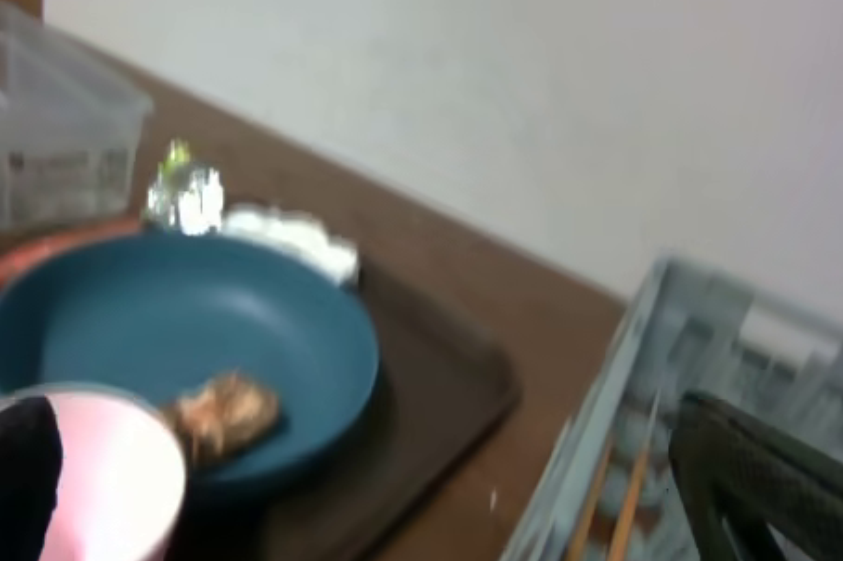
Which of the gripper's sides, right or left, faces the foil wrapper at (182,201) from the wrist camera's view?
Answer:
left
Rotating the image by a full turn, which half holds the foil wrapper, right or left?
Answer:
left
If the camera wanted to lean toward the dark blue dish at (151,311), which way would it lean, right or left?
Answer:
left
